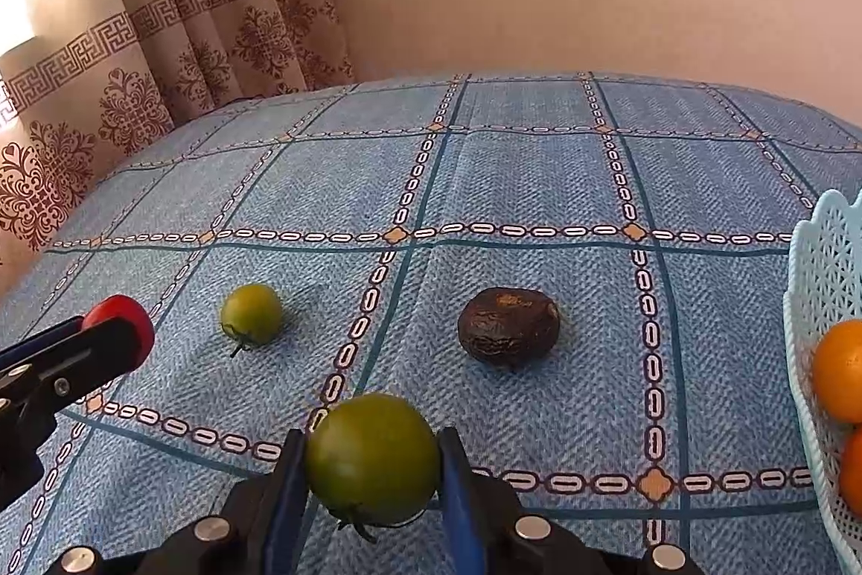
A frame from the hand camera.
the dark wrinkled fruit at 507,325 aperture needed:
3.7 cm
distance from camera to the dark wrinkled fruit at 507,325:
15.6 cm
